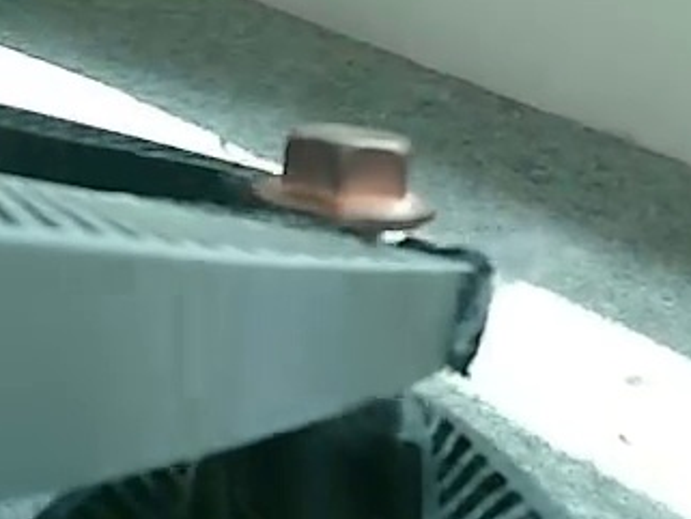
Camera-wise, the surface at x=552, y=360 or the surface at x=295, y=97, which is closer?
surface at x=552, y=360
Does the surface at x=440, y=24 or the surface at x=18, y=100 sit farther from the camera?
surface at x=440, y=24
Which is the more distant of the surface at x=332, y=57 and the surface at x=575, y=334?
surface at x=332, y=57
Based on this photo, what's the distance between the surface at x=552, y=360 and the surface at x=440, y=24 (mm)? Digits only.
252
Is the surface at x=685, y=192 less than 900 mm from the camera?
Yep.
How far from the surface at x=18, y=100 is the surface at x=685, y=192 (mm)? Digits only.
316
